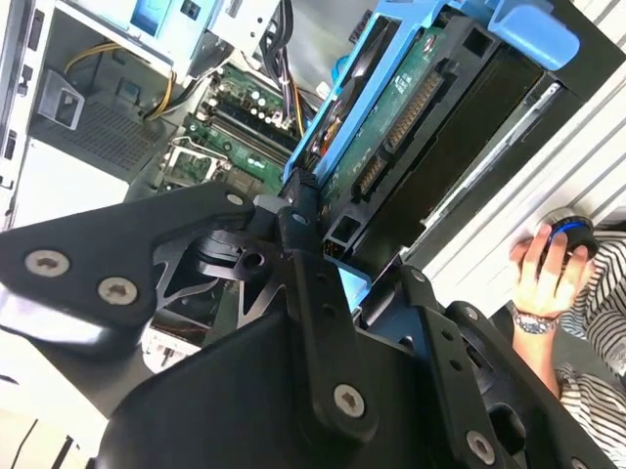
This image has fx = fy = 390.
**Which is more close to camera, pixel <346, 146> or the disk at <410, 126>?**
The disk at <410, 126>.

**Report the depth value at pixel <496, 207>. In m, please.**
0.522 metres.

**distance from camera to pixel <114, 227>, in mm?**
80 millimetres.

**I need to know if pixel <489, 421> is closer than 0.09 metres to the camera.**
Yes.

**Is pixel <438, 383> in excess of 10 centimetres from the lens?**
No.

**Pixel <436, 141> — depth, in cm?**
10.6 centimetres.

